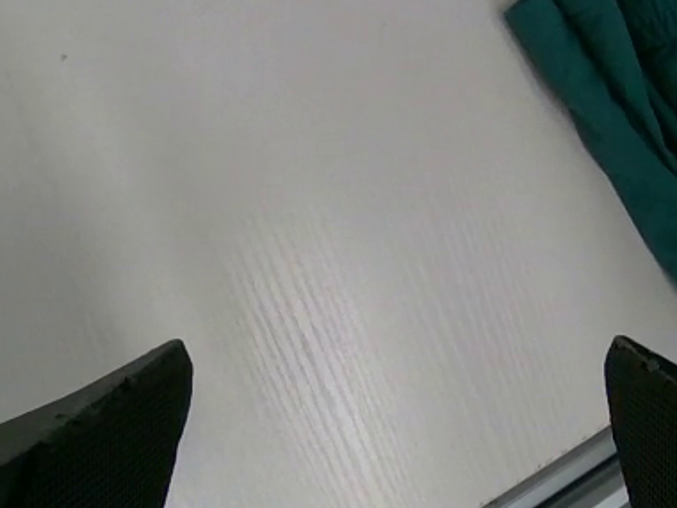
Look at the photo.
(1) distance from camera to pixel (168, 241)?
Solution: roughly 273 mm
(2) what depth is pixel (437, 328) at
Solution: roughly 318 mm
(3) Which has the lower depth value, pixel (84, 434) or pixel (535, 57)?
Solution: pixel (84, 434)
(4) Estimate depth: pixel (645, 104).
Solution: roughly 357 mm
